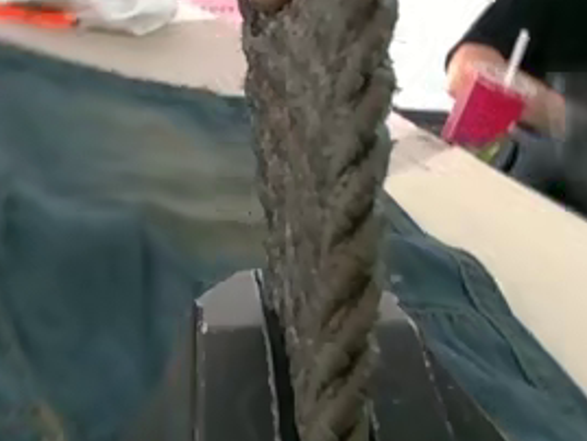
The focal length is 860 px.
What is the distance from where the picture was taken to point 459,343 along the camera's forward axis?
383mm

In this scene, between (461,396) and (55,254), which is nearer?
(461,396)

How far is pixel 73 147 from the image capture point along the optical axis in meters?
0.385

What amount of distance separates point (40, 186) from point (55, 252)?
1.77 inches

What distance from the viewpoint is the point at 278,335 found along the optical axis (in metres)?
0.074

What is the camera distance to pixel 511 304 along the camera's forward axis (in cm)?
46.2

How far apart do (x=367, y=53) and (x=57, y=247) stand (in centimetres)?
24.7

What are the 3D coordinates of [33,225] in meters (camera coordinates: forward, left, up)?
(0.294, 0.092, -0.002)

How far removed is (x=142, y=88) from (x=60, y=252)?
0.218 meters

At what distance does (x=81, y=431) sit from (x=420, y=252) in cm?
24.5

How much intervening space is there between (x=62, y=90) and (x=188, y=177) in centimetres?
9.2

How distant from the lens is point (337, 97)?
0.062 meters

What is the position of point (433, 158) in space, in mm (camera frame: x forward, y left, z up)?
(638, -99, 45)

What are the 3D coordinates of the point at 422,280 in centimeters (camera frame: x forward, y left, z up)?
(41.8, -6.0, -2.9)

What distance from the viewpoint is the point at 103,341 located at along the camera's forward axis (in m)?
0.266

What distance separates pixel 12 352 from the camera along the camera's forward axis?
24.2 cm

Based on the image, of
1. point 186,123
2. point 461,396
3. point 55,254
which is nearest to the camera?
point 461,396

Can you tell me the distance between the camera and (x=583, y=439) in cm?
35.2

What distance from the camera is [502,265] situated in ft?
1.662

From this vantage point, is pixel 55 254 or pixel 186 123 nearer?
pixel 55 254

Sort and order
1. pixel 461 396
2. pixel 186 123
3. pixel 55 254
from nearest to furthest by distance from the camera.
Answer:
1. pixel 461 396
2. pixel 55 254
3. pixel 186 123

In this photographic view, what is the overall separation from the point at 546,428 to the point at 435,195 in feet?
0.793
